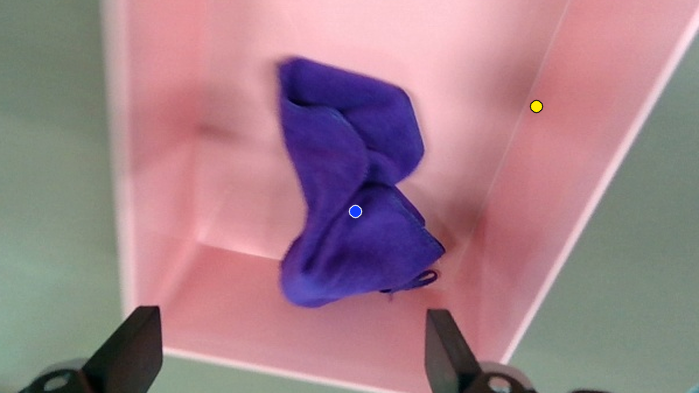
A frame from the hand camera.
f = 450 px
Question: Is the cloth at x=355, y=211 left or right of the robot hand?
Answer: right

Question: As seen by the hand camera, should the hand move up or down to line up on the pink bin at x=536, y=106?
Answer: up

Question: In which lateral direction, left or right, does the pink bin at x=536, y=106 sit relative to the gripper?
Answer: right

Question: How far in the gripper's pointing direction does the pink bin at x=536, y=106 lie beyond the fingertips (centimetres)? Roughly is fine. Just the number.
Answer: 14

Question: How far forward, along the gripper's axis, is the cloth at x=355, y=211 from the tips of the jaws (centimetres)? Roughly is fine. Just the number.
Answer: 14

